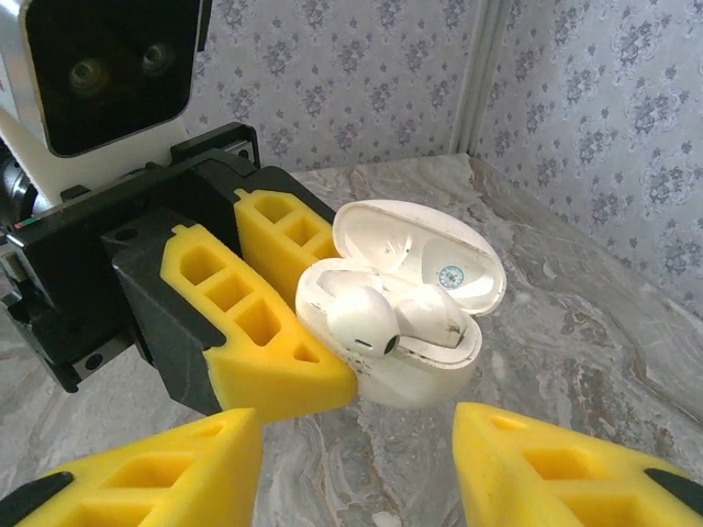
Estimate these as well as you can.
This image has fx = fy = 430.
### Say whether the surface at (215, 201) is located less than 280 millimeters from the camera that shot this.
yes

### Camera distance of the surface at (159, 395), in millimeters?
351 millimeters

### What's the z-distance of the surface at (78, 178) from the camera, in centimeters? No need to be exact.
13 centimeters

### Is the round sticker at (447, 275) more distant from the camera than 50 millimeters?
yes

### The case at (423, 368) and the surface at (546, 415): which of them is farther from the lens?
the surface at (546, 415)

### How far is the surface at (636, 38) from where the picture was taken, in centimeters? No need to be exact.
51 centimeters

